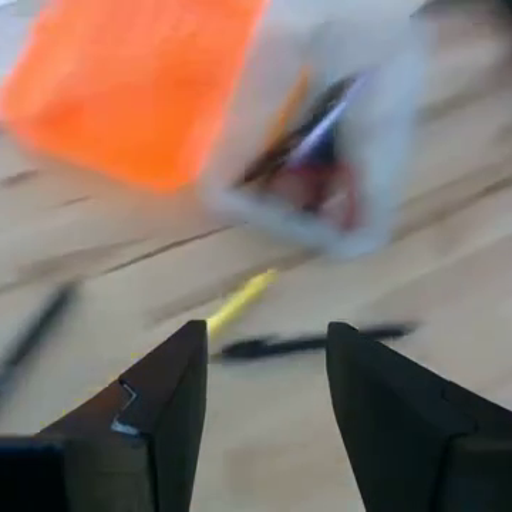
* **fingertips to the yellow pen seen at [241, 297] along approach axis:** 18 centimetres
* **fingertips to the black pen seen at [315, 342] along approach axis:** 17 centimetres
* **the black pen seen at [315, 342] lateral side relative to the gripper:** right
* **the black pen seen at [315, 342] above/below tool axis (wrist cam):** down 10 centimetres
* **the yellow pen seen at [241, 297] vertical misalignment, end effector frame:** down 7 centimetres
